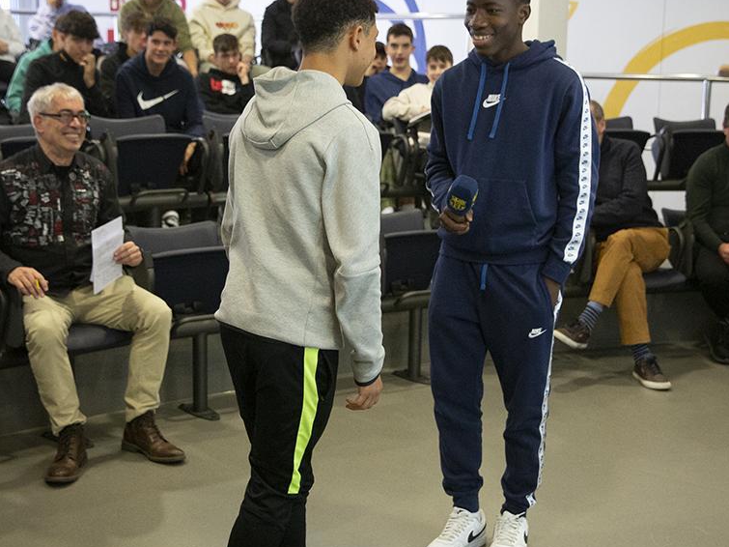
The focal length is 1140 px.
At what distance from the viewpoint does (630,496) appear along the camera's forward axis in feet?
12.6

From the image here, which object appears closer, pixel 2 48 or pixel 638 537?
pixel 638 537

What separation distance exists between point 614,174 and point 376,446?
2011 millimetres

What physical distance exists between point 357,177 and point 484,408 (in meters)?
2.64

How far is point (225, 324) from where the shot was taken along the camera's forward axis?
2361 mm

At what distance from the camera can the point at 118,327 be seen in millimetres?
4097

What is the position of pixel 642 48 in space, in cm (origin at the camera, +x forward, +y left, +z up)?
(972, -231, 187)

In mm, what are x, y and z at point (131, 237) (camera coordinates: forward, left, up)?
(4400, 904, 141)

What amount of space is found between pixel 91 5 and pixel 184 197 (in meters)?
8.48

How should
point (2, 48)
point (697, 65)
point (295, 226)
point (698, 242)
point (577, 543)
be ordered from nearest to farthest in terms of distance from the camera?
1. point (295, 226)
2. point (577, 543)
3. point (698, 242)
4. point (2, 48)
5. point (697, 65)

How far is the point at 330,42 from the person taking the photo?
7.48 feet

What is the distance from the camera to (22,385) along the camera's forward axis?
420 cm

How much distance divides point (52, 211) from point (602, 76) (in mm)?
5202

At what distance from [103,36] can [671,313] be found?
8585 mm

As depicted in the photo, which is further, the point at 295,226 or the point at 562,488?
the point at 562,488

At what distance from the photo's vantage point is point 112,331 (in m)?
4.09

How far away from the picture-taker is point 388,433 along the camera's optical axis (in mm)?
4360

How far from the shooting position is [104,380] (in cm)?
442

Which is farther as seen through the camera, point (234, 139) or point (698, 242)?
point (698, 242)

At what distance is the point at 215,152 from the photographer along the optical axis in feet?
17.2

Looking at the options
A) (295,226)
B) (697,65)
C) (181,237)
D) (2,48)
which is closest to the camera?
(295,226)

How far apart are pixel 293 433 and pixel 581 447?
221cm

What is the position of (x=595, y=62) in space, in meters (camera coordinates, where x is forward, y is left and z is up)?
(9.94, -1.97, 1.81)
